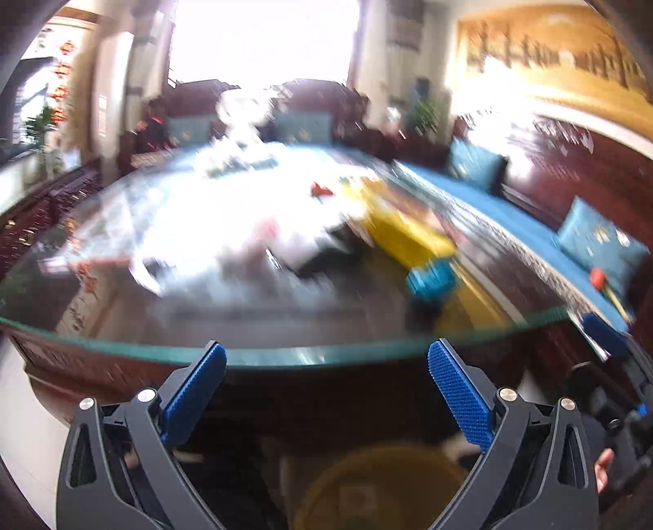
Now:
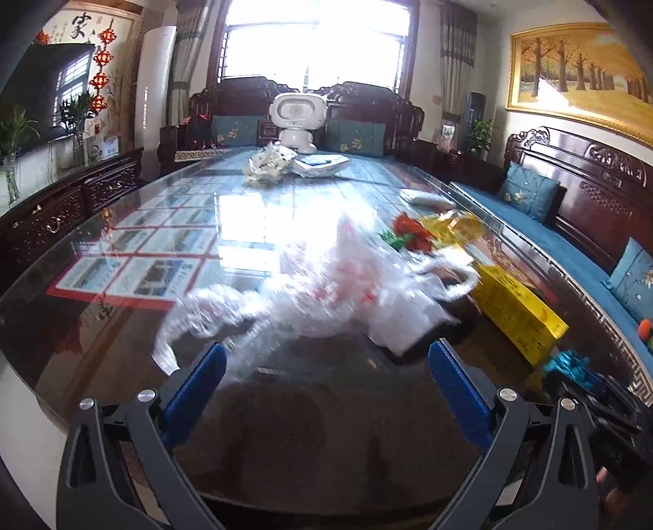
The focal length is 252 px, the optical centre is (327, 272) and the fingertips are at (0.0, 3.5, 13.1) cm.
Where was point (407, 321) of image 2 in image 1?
[301, 248]
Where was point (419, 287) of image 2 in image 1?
[314, 226]
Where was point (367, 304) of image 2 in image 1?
[271, 238]
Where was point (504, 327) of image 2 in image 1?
[396, 254]
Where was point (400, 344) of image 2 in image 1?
[297, 264]
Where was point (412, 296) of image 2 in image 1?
[305, 231]
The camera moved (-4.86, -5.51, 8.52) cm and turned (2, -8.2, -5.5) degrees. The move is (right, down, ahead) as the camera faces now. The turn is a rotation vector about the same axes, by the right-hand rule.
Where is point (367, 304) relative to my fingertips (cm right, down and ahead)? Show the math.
Same point in image 1: (271, 238)
Lens distortion: small
Without the rotation = (271, 238) rotated by (-2, 8.2, 5.5) degrees = (311, 244)
Shift in y = 244 - 304 = -60 px
Pixels from centre = 244 - 272 = -28 px
Depth = (focal length * move down - pixels from centre * move ahead) / shift = (252 * (-5.51) - (-28) * 8.52) / (-60) = (-1388.52 - (-238.56)) / (-60) = -1149.96 / (-60) = 19.2 cm
Right of the camera = (x - centre x) * depth / focal length = (367 - 327) * 19.2 / 252 = 3.0 cm
Down from the camera = (y - centre y) * depth / focal length = (304 - 272) * 19.2 / 252 = 2.4 cm
From the fingertips = (right, down, depth) - fingertips = (3.0, 2.4, 19.2) - (0.0, 3.5, 13.1) = (3.0, -1.1, 6.1) cm
Would closing now pinch that exact spot? no
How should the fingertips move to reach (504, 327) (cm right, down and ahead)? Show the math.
Same point in image 1: (396, 254)
Lens distortion: too large to triangulate
Estimated depth: about 20.2 cm
Right of the camera: about 17.7 cm
Down from the camera: about 5.5 cm
From the fingertips = (right, down, depth) - fingertips = (17.7, 5.5, 20.2) - (0.0, 3.5, 13.1) = (17.7, 2.0, 7.1) cm
Would closing now pinch that exact spot? no
